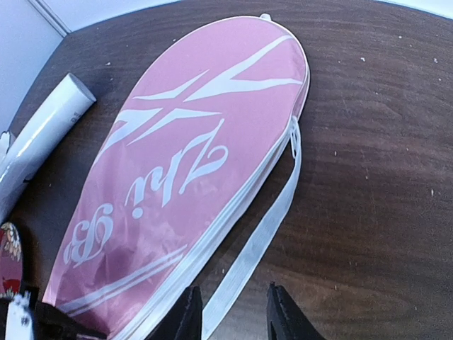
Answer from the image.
What's the sideways correction so the jaws line up with the loose white strap @ <265, 234> (millimetres)? A rough figure will do. Reply in plain English.
29 mm right, more or less.
How far in front of the end effector tip, along its axis, is the loose white strap @ <265, 234> (millimetres)? A rough figure will do. Reply in plain English.
Roughly 100 mm ahead of the tips.
